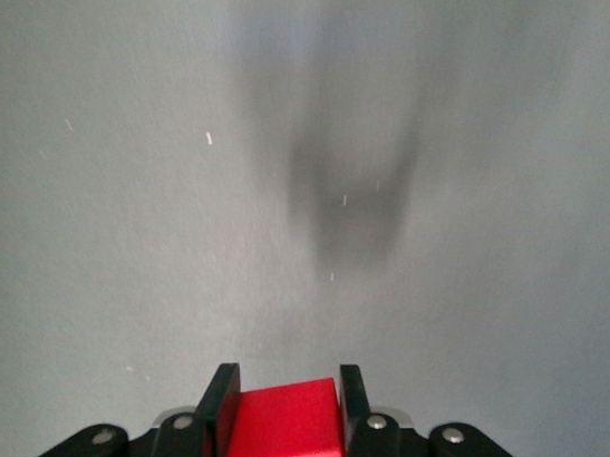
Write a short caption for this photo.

Gripper with a red block over a grey surface

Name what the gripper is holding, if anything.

A red block

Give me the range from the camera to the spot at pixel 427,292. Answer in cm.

23.0

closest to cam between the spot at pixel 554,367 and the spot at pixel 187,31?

spot at pixel 187,31

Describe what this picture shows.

A red block sits between the black jaws of a gripper at the bottom of the view, in front of a plain grey surface with soft shadows and a few small light marks.

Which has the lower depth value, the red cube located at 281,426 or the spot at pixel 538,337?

red cube located at 281,426

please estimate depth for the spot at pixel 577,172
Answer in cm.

20.3

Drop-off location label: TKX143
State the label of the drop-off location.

TKX143

